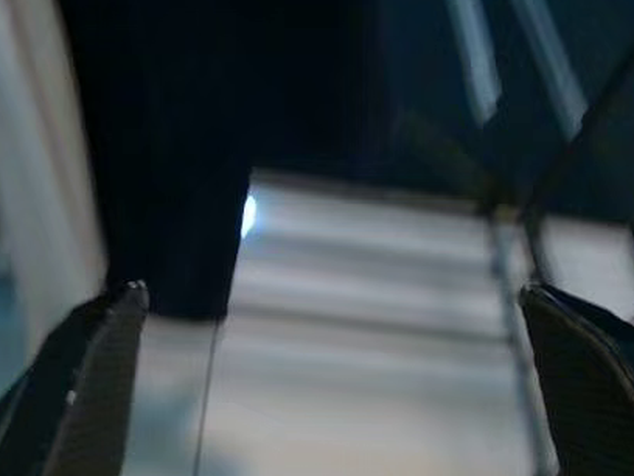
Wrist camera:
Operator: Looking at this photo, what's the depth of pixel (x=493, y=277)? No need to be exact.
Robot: 1099 millimetres from the camera.
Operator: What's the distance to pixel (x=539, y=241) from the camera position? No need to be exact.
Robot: I'd say 1127 millimetres.
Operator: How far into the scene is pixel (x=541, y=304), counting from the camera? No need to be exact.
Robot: Looks like 100 millimetres.
